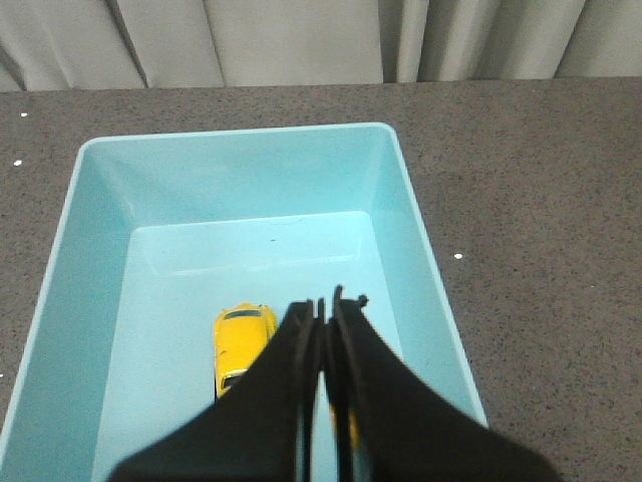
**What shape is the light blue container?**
It is a shallow rectangle with rounded corners and an open top.

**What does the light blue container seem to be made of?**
Smooth plastic

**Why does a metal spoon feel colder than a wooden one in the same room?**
Metal conducts heat away from your hand faster than wood does.

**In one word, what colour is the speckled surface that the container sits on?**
Brown

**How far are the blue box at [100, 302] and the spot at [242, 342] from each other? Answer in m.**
Roughly 0.109 m.

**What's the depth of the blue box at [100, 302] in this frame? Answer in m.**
Depth: 0.357 m.

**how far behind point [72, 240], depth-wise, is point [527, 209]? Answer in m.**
0.153 m more distance.

